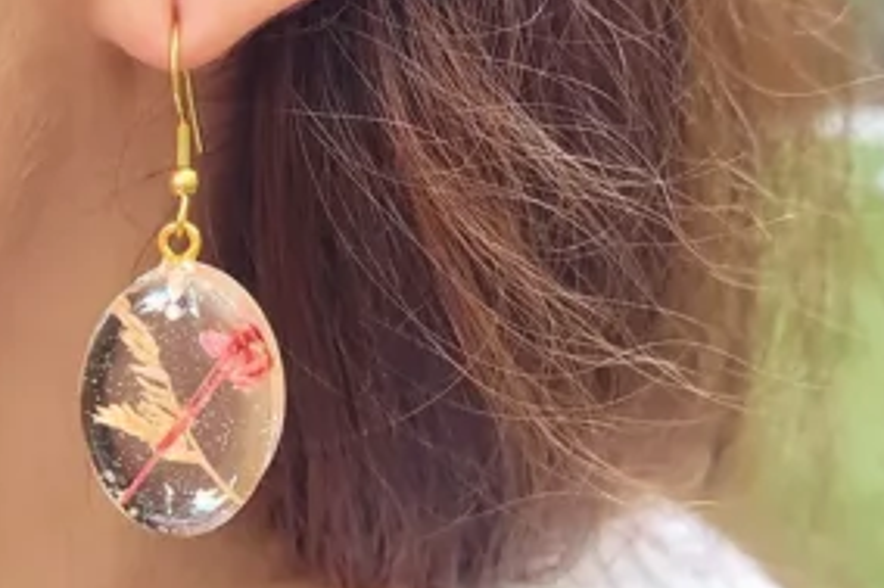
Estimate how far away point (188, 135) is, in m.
0.13
